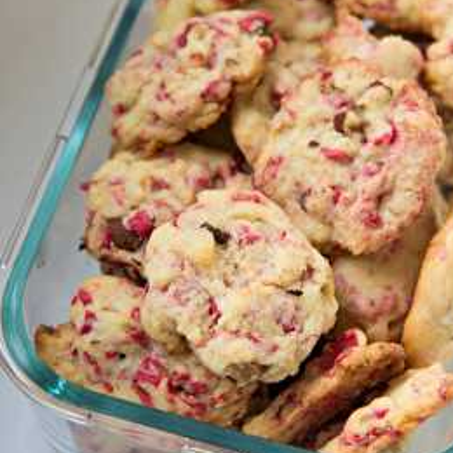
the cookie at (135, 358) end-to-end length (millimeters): 63
